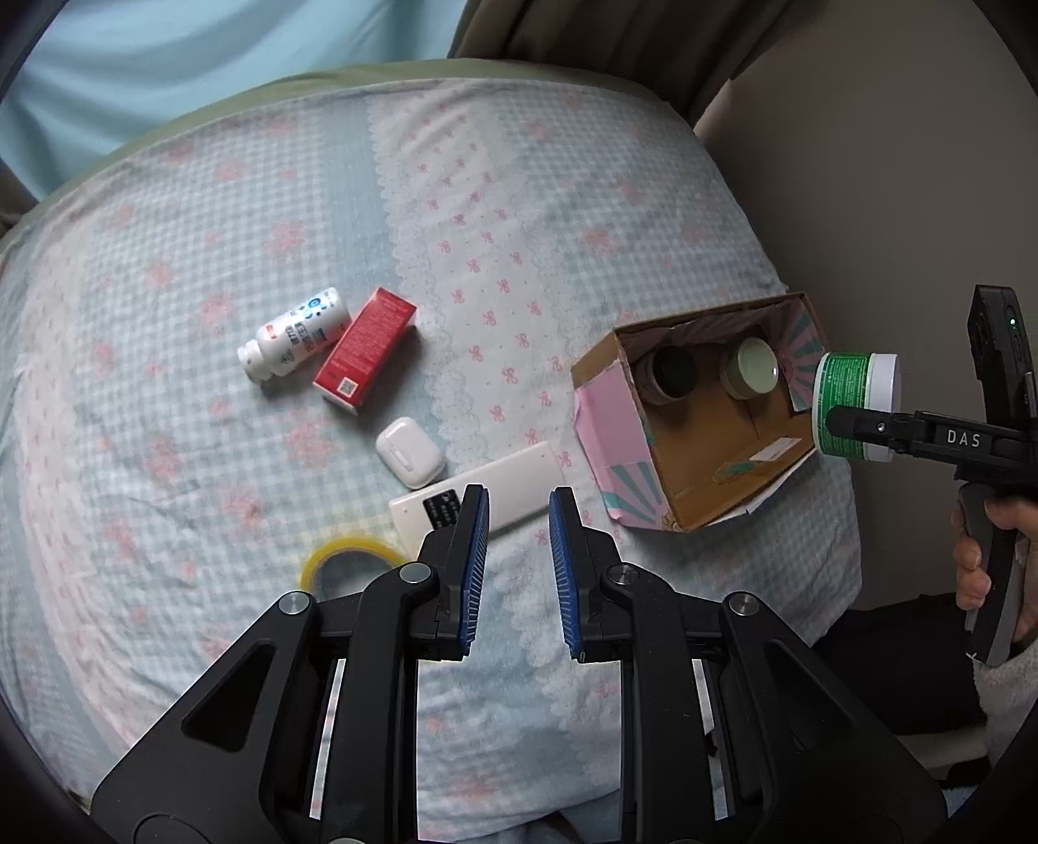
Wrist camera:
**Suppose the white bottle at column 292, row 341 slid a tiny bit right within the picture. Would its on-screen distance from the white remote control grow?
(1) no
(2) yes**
(1)

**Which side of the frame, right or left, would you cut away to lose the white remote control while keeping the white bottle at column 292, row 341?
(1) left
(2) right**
(2)

